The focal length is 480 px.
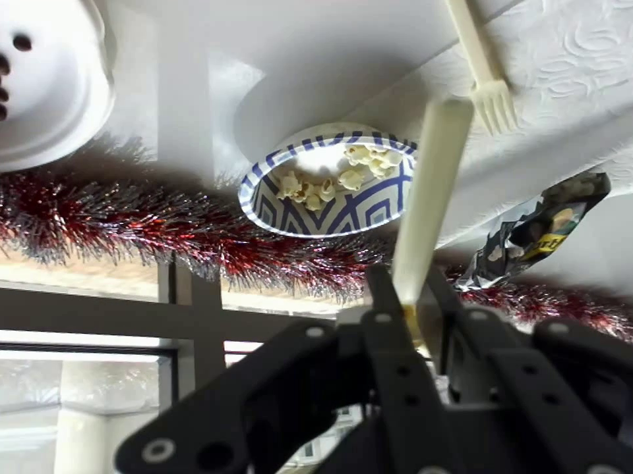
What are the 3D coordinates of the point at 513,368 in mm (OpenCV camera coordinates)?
(40, 27, 97)

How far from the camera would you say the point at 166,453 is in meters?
0.082

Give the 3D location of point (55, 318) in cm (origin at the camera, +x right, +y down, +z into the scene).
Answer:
(-28.5, 8.9, 52.9)

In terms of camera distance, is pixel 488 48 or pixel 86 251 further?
pixel 86 251

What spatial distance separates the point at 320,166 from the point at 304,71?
0.100m

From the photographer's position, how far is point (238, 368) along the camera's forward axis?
0.348 feet

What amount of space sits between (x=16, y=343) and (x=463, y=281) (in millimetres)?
515

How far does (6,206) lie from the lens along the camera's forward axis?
1.088 feet

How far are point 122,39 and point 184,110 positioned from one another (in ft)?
0.208

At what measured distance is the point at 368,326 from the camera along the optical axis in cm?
12.4

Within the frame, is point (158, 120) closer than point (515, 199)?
Yes

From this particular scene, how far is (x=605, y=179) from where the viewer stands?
17.24 inches

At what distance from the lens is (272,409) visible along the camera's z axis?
0.101m

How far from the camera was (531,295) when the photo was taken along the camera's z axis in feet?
2.602

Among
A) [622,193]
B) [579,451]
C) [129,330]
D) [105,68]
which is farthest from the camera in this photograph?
[129,330]

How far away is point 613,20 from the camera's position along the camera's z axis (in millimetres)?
287

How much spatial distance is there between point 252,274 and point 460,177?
21.5cm

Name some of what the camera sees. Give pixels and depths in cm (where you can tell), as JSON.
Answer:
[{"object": "fork", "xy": [489, 99], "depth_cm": 33.6}, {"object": "handle", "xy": [431, 197]}]
